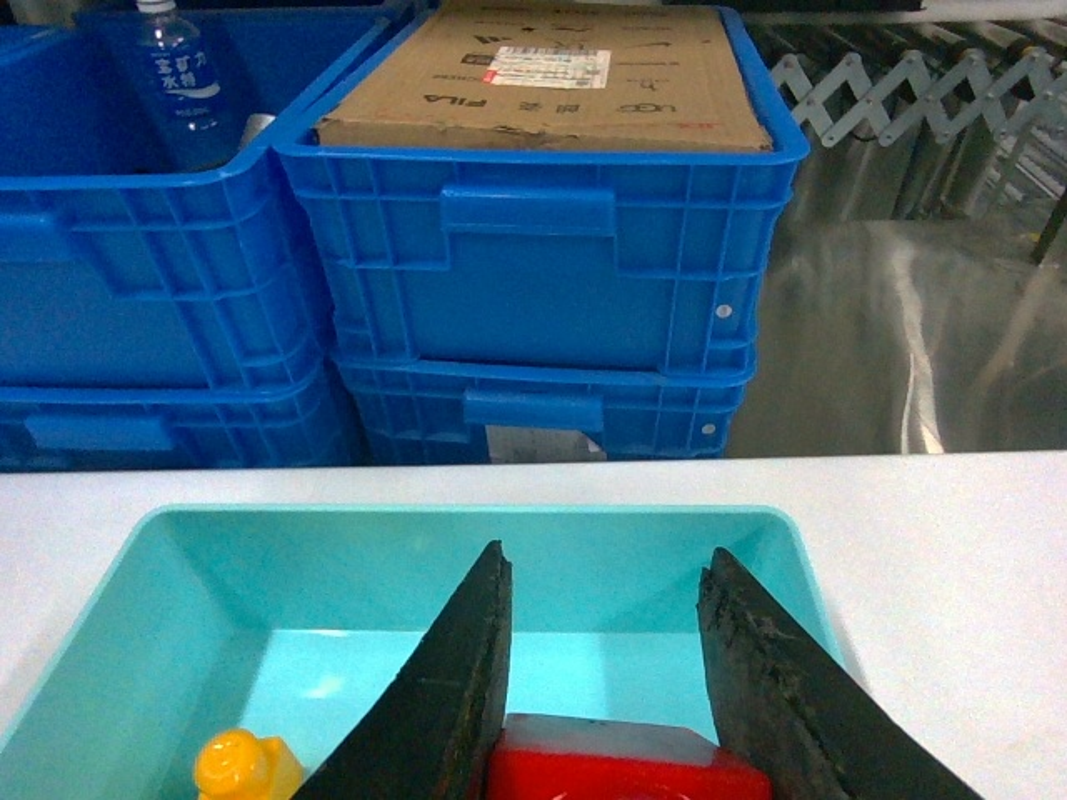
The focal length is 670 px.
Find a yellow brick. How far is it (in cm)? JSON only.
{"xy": [247, 769], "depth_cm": 27.3}
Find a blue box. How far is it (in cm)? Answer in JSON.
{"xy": [135, 575], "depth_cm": 31.0}
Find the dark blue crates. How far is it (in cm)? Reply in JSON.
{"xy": [534, 269], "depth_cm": 43.0}
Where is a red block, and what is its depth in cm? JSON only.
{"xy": [609, 772], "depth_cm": 7.0}
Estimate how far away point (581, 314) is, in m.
0.451
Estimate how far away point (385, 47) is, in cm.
58.4
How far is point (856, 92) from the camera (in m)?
1.146
